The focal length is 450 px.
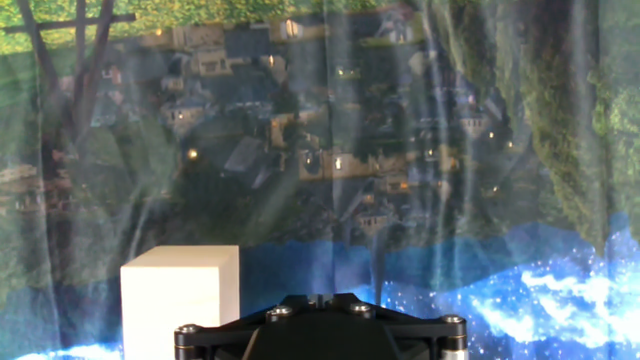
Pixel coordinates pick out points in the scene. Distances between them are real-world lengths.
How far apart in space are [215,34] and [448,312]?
260mm

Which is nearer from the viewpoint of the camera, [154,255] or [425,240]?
[154,255]

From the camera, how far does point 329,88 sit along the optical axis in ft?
1.049

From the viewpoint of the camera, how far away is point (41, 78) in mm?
324

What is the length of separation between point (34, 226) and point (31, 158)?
0.164 feet

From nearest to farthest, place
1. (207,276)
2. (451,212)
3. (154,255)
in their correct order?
(207,276) < (154,255) < (451,212)

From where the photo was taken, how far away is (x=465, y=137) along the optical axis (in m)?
0.321

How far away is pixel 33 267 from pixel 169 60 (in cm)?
18.4

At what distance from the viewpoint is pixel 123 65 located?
32.2 centimetres

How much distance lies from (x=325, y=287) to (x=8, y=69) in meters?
0.278

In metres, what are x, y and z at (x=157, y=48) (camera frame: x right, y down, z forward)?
(-0.117, -0.097, 0.320)

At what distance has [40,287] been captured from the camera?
1.106 ft

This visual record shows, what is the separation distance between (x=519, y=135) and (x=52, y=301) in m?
0.363

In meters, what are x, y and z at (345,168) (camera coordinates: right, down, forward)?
(0.016, -0.013, 0.325)

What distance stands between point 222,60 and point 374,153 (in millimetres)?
126

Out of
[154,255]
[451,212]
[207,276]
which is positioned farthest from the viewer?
[451,212]

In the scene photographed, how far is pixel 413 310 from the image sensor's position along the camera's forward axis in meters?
0.332

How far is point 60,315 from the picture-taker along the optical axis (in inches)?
13.35

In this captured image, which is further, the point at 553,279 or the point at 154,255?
the point at 553,279

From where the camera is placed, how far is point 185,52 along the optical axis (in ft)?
1.049

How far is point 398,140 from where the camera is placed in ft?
1.056

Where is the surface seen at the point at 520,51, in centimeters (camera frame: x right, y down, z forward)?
(13.7, -9.4, 31.5)
